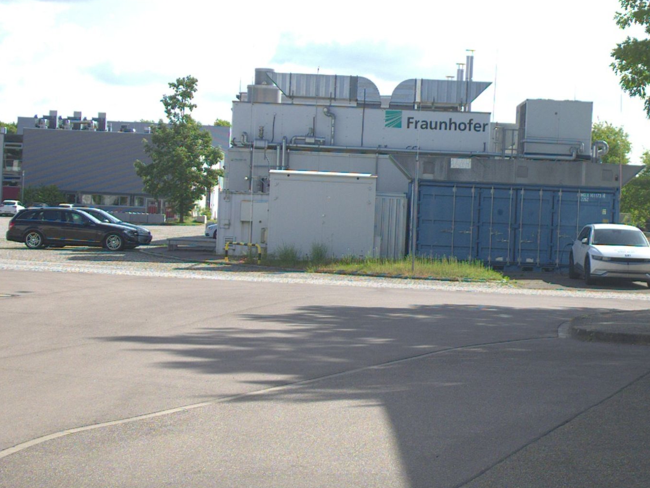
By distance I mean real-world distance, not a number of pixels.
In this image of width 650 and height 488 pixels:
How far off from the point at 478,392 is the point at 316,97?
46.4 meters

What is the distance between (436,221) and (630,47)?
19.1m

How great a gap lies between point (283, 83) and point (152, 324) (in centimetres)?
3845

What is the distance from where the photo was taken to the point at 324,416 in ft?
42.0

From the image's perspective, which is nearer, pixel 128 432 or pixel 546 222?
pixel 128 432

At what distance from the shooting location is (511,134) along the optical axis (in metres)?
58.4

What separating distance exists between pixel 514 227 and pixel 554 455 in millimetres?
37977

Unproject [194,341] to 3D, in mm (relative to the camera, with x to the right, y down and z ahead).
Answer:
(-1492, 1103, 18917)

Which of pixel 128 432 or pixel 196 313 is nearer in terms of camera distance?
pixel 128 432

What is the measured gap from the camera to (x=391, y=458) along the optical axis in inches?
413

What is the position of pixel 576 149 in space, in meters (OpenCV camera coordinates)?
(8.27, -3.07, 54.19)

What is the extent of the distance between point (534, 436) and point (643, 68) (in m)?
19.8

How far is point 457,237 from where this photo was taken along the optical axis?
48.4m

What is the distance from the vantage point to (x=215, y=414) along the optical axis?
12.9m

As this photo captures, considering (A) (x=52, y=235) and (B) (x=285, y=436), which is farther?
(A) (x=52, y=235)

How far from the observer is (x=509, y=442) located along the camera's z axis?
36.9ft

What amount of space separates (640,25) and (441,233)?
1842 cm

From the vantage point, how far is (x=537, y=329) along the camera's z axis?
2261 cm

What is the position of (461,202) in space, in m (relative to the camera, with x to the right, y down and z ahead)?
(4.01, -1.22, 48.40)

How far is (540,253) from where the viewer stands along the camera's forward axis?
48368mm

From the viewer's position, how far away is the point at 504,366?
1748cm

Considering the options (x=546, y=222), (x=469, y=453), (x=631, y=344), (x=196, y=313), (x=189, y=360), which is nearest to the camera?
(x=469, y=453)

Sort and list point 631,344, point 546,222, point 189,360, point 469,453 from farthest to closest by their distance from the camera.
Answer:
point 546,222 → point 631,344 → point 189,360 → point 469,453
